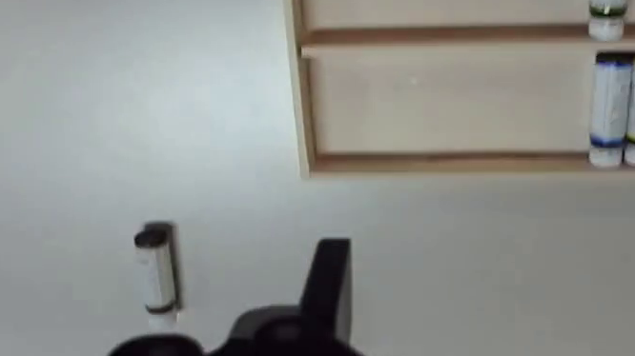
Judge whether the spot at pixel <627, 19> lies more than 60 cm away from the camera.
no
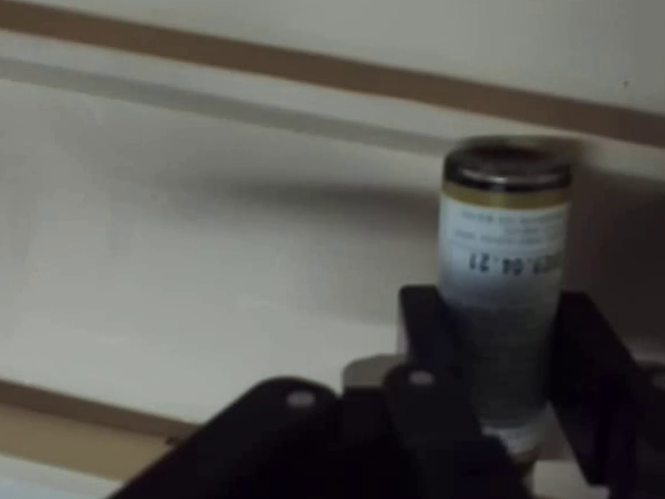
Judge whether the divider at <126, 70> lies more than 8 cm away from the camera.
yes
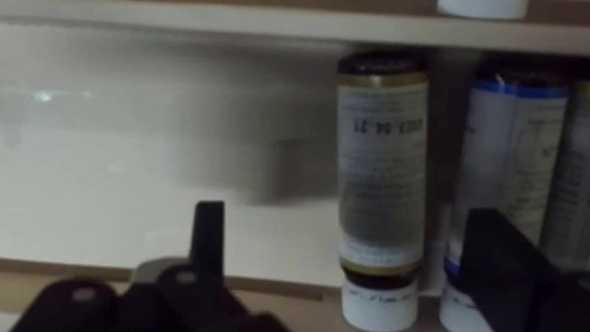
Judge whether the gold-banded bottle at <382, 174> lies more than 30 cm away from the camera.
no
